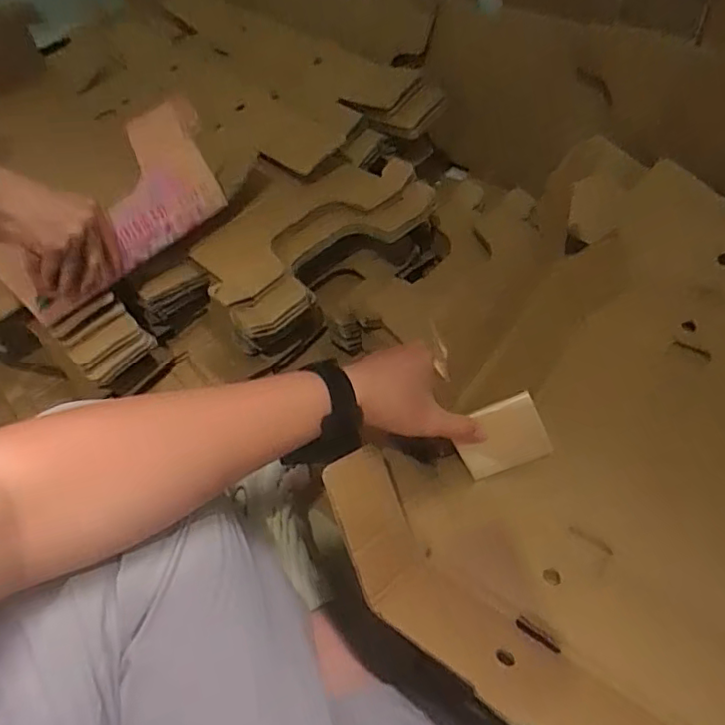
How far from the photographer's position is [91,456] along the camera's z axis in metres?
0.344

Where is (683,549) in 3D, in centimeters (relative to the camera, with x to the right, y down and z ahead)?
(28.0, 16.3, 51.2)

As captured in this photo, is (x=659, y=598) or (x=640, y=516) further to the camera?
(x=640, y=516)

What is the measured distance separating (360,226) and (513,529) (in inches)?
15.59

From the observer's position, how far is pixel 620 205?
2.322ft

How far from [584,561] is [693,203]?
0.439 meters

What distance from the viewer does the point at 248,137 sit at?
865 mm

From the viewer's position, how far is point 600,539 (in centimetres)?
51.6

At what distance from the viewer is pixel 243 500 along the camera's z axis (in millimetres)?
547

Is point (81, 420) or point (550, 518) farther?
point (550, 518)

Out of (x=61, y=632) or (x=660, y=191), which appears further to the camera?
(x=660, y=191)

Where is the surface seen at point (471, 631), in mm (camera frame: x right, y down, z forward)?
(85, 210, 458)

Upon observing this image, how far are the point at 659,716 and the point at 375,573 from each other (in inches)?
8.74

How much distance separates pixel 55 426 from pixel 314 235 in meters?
0.437

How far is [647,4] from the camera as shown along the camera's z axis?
703mm

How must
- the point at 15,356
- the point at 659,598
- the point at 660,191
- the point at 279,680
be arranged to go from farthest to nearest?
the point at 15,356 > the point at 660,191 > the point at 659,598 > the point at 279,680

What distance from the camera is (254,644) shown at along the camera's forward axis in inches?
16.21

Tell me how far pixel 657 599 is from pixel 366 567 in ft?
0.800

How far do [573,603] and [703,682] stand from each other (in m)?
0.100

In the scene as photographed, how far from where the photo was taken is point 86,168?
93.7 cm

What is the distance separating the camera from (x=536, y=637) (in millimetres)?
458

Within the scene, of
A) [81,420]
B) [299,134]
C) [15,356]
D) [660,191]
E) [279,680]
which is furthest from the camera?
[299,134]

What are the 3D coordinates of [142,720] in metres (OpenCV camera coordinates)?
(-0.136, 0.221, 0.363)
